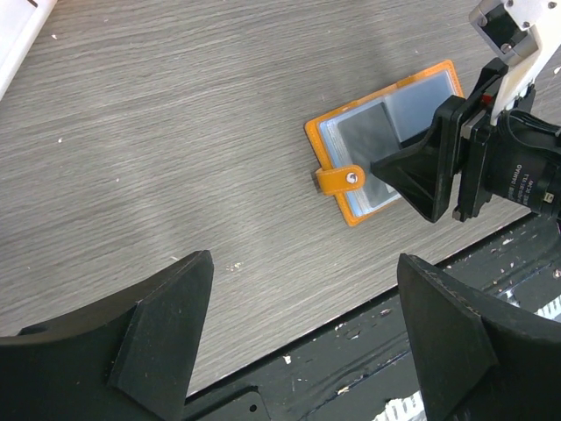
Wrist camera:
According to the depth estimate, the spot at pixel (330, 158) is 34.3 cm from the camera.
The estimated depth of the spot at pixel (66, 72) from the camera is 28.0 cm.
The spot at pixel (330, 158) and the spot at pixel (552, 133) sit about 17.3 cm from each other.
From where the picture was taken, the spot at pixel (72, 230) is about 28.2 cm away.
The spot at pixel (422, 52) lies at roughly 37.9 cm from the camera.
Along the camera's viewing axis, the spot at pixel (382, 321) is 36.5 cm out.
